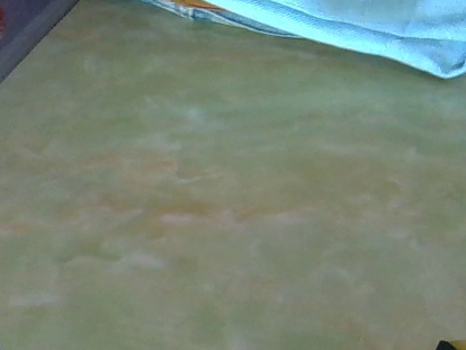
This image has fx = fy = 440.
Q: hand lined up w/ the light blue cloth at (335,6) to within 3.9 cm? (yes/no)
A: no
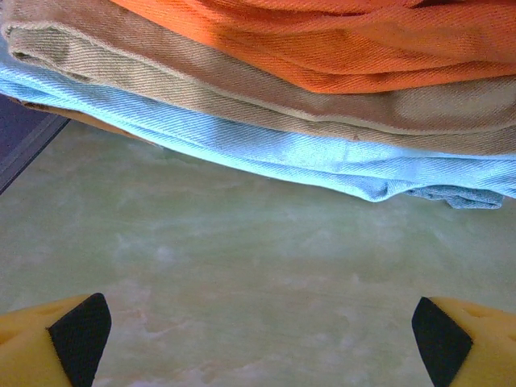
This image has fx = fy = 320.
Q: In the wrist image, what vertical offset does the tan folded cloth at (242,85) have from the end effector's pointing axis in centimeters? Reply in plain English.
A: Move 4.4 cm up.
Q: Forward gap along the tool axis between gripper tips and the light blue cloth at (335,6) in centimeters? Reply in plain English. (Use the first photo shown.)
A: 17.3 cm.
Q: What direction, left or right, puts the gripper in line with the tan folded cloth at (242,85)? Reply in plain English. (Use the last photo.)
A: The answer is left.
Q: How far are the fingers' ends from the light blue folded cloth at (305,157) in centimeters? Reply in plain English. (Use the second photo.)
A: About 10.1 cm straight-line.
